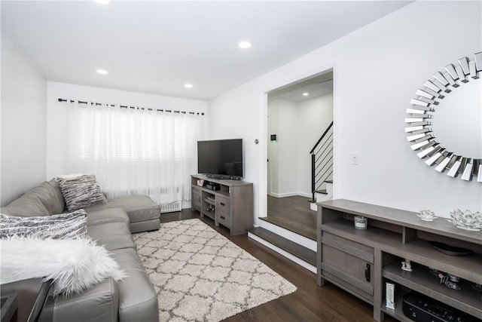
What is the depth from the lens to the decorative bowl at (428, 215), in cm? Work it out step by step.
Edges: (417, 214), (436, 216)
Real span across the view ≈ 14.4 cm
Span in the image = √((436 - 417)² + (216 - 214)²) = 19 px
Focal length ≈ 230 px
Distance from the camera = focal length × real span / span in the image = 230 × 14.4 / 19 = 174.3 cm
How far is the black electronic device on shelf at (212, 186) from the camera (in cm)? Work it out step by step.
Edges: (204, 185), (220, 189)
Real span across the view ≈ 31.5 cm
Span in the image = √((220 - 204)² + (189 - 185)²) = 16 px
Distance from the camera = focal length × real span / span in the image = 230 × 31.5 / 16 = 452.8 cm
